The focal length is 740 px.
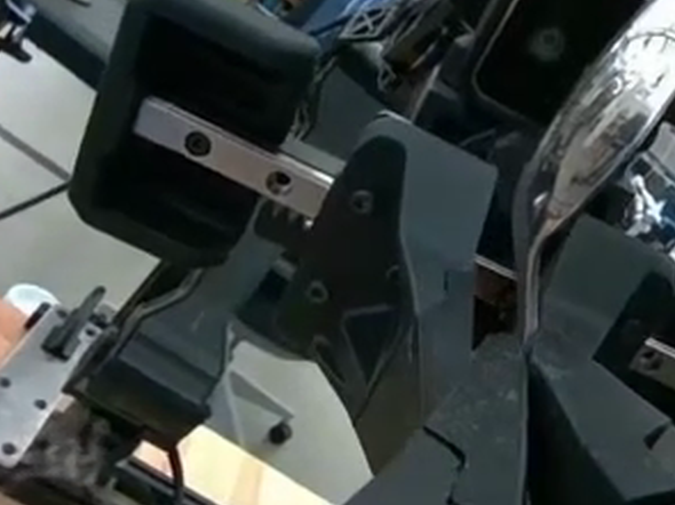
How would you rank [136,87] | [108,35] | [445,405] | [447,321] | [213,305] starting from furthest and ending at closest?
[108,35], [213,305], [136,87], [447,321], [445,405]

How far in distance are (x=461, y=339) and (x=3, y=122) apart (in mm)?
2883

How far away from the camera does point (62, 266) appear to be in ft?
7.680

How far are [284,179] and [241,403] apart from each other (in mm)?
2192

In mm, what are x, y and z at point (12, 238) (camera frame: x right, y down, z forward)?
(-921, -42, 2290)

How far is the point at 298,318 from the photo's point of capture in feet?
0.567

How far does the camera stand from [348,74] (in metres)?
0.510

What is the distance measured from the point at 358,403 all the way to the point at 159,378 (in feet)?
1.222

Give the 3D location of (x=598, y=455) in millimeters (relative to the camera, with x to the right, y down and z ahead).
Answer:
(24, 19, 66)

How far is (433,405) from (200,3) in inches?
3.86

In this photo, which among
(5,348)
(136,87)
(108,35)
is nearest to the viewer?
(136,87)

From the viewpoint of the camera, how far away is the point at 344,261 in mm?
164

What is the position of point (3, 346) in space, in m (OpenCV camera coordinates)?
(-0.265, 0.075, 0.644)

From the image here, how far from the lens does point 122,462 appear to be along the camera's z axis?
1.967 ft

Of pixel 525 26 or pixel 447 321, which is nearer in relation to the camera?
pixel 447 321

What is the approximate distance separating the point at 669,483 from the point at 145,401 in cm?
47.5

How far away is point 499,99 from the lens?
0.185 m

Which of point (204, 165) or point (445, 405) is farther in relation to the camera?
point (204, 165)

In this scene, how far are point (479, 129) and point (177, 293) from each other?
0.361 metres

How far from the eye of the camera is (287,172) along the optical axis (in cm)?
17.7

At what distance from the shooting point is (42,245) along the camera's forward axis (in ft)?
7.727

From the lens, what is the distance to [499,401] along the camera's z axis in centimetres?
8.1

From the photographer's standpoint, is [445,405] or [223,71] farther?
[223,71]
